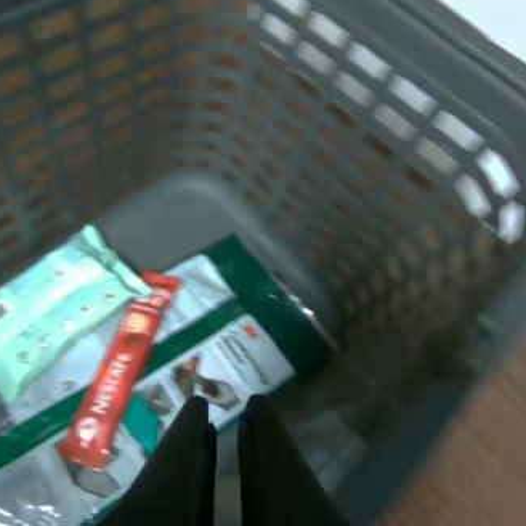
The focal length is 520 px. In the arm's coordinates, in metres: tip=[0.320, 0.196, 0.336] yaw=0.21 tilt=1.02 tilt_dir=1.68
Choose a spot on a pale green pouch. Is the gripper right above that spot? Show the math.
Pale green pouch: at (23, 324)
Where the gripper would land: (141, 522)
Offset right in the image ≈ -0.100 m
Offset up in the image ≈ 0.129 m
Image right, in the arm's axes = (cos(yaw), sin(yaw)) = (cos(0.21), sin(0.21)) = (0.978, 0.208)
Image up, in the arm's axes = (-sin(yaw), cos(yaw)) = (-0.208, 0.978)
Move = offset right × image right + offset up × image up = -0.100 × (0.978, 0.208) + 0.129 × (-0.208, 0.978) = (-0.125, 0.105) m
Target = tip + move = (0.320, 0.196) + (-0.125, 0.105) = (0.195, 0.301) m
Distance to move = √((-0.125)² + 0.105²) = 0.163 m
Lined up (within 0.02 m)? 0.163 ≥ 0.02, so no
